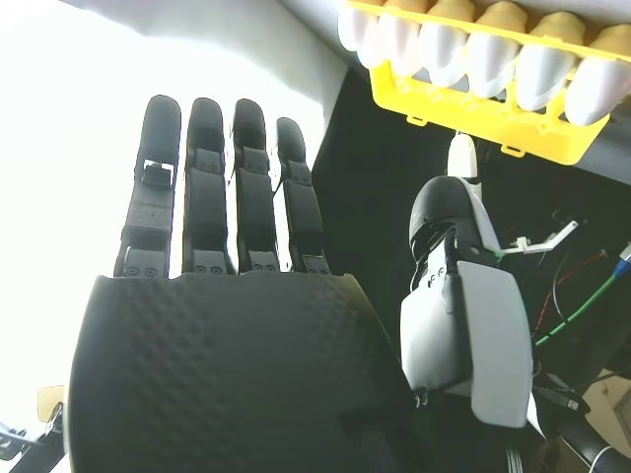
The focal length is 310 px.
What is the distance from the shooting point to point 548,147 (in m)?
0.36

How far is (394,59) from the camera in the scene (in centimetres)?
32.5

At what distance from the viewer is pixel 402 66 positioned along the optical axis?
0.33 meters

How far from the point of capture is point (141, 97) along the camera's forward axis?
0.35 meters

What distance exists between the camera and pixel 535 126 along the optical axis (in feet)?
1.18

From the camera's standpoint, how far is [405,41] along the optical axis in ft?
1.00

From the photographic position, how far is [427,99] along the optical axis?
424 millimetres

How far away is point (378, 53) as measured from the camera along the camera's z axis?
0.34 metres

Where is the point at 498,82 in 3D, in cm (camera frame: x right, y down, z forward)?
(16.5, -15.0, 27.9)

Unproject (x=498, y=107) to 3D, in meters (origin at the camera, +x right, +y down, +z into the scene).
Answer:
(0.223, -0.171, 0.378)

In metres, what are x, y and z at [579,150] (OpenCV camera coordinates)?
(0.296, -0.109, 0.342)

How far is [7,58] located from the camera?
0.871 ft
